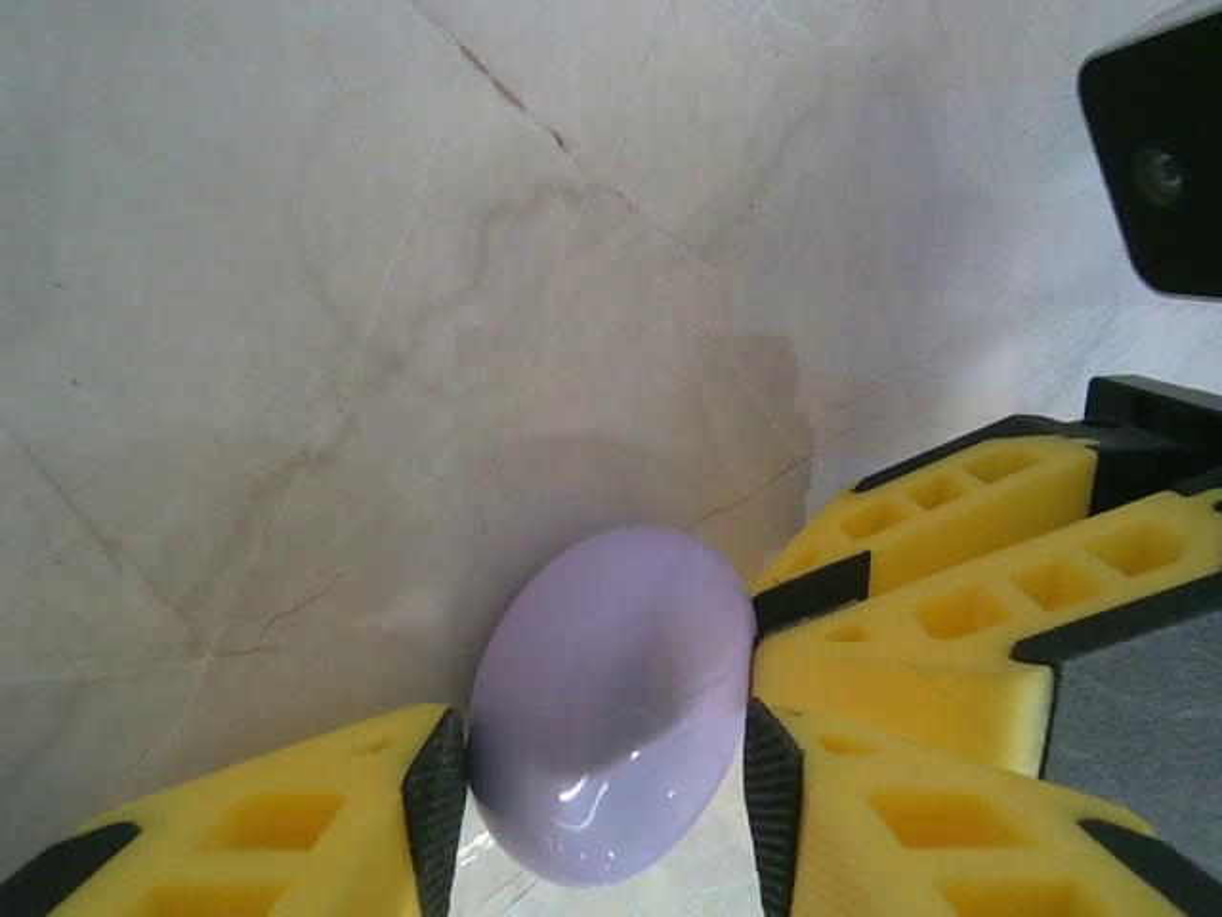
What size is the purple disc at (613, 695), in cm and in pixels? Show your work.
Actual size ≈ 4.8 cm
Edges: (527, 869), (692, 539)
Size in the image = √((692 - 527)² + (869 - 539)²) = 369 px
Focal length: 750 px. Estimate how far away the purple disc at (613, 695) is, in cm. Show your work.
Distance from the camera = focal length · actual size / size in the image = 750 · 4.8 / 369 = 9.8 cm
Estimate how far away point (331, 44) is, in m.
0.07
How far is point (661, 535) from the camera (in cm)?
10.5
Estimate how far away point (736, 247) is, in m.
0.12
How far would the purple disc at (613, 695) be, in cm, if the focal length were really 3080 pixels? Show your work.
Distance from the camera = focal length · actual size / size in the image = 3080 · 4.8 / 369 = 40.1 cm
